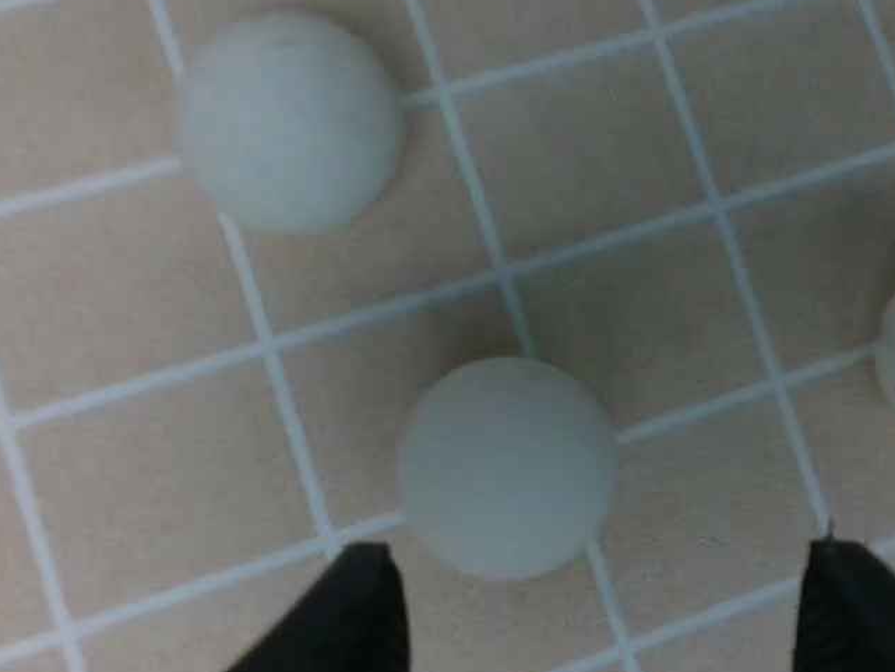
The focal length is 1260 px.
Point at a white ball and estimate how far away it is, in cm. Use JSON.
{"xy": [508, 450], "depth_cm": 21.4}
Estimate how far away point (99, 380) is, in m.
0.234
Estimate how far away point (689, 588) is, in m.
0.252
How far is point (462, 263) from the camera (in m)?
0.251
